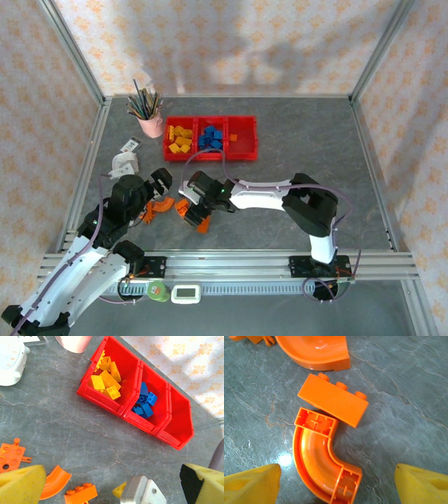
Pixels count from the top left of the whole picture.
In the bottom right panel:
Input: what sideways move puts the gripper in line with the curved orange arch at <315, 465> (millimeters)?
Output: My estimate is 18 millimeters left.
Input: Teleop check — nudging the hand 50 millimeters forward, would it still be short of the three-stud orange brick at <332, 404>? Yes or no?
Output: No
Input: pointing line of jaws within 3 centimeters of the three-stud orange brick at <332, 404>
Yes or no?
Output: No
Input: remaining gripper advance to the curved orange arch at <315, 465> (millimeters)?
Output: I'd say 13 millimeters.
